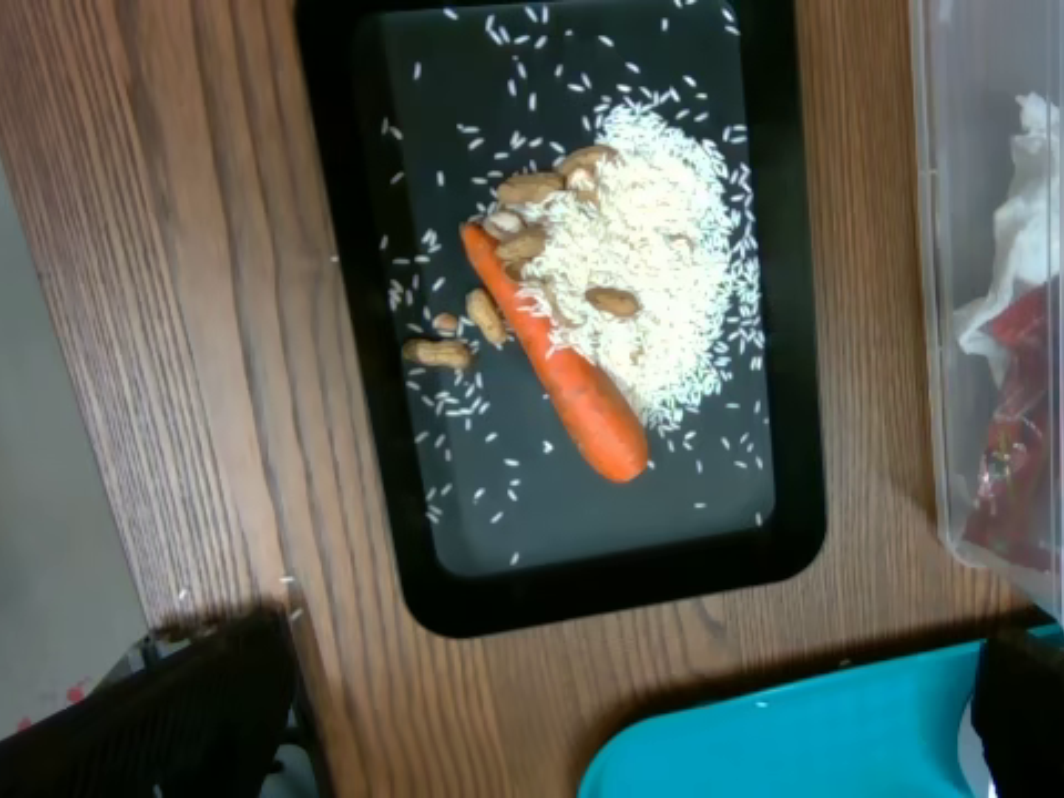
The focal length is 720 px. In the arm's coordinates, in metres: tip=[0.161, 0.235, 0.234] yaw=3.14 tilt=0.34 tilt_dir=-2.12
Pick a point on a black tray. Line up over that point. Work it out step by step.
Black tray: pixel (597, 546)
Spot straight below the gripper: (538, 390)
Error right in the picture ≈ 0.026 m
Error up in the picture ≈ -0.077 m
Picture right, in the arm's axes = (cos(yaw), sin(yaw)) = (cos(3.14), sin(3.14)) = (-1.000, 0.002)
Picture up, in the arm's axes = (-sin(yaw), cos(yaw)) = (-0.002, -1.000)
Move = error right · picture right + error up · picture up = 0.026 · (-1.000, 0.002) + (-0.077) · (-0.002, -1.000) = (-0.026, 0.077) m
Goal = tip + move = (0.161, 0.235) + (-0.026, 0.077) = (0.135, 0.312) m
Distance to move = √((-0.026)² + 0.077²) = 0.081 m
Already lined up (within 0.02 m)? 0.081 ≥ 0.02, so no
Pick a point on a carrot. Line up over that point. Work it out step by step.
Carrot: pixel (601, 424)
Spot straight below the gripper: (538, 390)
Error right in the picture ≈ 0.025 m
Error up in the picture ≈ -0.013 m
Picture right, in the arm's axes = (cos(yaw), sin(yaw)) = (cos(3.14), sin(3.14)) = (-1.000, 0.002)
Picture up, in the arm's axes = (-sin(yaw), cos(yaw)) = (-0.002, -1.000)
Move = error right · picture right + error up · picture up = 0.025 · (-1.000, 0.002) + (-0.013) · (-0.002, -1.000) = (-0.025, 0.013) m
Goal = tip + move = (0.161, 0.235) + (-0.025, 0.013) = (0.136, 0.248) m
Distance to move = √((-0.025)² + 0.013²) = 0.028 m
Already lined up (within 0.02 m)? 0.028 ≥ 0.02, so no
